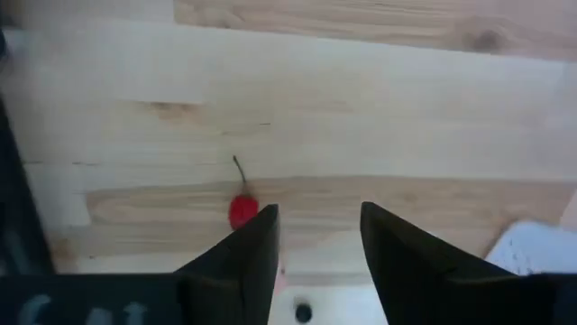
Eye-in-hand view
Q: Give the 3D distance separating the red cherry @ (x=241, y=209) and the spot at pixel (x=105, y=201).
A: Around 9.6 centimeters
Q: Does the spot at pixel (x=372, y=248) appear deeper in the image than the spot at pixel (x=105, y=201)? (yes/no)
A: No
Q: the depth at the red cherry @ (x=241, y=209)?
A: Around 19.8 centimeters
Q: Need to know the nearer one: the spot at pixel (x=497, y=158) or the spot at pixel (x=531, y=272).
A: The spot at pixel (x=497, y=158)
Q: Camera-to-spot at pixel (x=141, y=257) range?
A: Around 22.5 centimeters
Q: What's the z-distance of the spot at pixel (x=328, y=221) from the camera?
A: Around 22.6 centimeters
